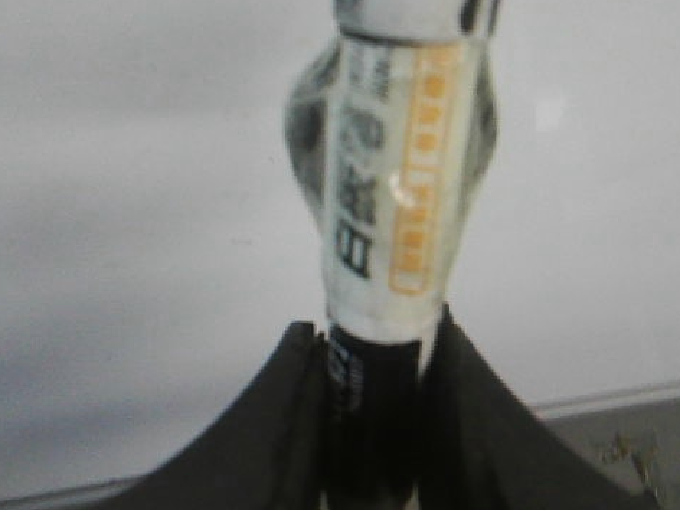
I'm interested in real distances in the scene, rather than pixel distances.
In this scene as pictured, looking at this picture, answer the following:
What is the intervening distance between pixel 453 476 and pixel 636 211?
0.728 feet

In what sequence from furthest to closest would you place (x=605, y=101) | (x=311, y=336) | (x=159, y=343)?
(x=159, y=343), (x=605, y=101), (x=311, y=336)

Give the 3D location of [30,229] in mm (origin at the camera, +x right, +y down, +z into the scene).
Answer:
(-103, -9, 243)

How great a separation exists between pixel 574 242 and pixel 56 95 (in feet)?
0.66

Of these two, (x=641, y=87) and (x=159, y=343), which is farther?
(x=159, y=343)

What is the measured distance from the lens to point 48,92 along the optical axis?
0.672 feet

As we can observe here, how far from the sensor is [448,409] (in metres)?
0.10

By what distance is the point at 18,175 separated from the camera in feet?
0.74

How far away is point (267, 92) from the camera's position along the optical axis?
0.21 m

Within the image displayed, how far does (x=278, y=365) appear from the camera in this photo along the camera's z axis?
0.10 m

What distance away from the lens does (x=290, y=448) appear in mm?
83

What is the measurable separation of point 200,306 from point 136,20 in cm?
12.7

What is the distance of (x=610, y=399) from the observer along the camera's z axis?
400 mm

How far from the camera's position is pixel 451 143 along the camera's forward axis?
81mm

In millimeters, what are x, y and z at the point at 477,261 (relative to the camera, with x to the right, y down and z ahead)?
(57, 3, 289)

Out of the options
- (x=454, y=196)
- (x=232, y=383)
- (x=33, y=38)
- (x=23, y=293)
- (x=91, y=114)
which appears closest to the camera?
(x=454, y=196)

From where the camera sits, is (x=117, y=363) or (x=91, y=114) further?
(x=117, y=363)

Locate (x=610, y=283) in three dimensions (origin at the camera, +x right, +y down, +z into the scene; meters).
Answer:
(0.121, 0.013, 0.314)

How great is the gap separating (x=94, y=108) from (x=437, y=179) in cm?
15.6

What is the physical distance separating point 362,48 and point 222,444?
4.7 cm

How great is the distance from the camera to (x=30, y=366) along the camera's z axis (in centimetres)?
30.0

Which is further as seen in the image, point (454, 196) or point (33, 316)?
point (33, 316)

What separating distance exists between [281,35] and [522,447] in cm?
14.8
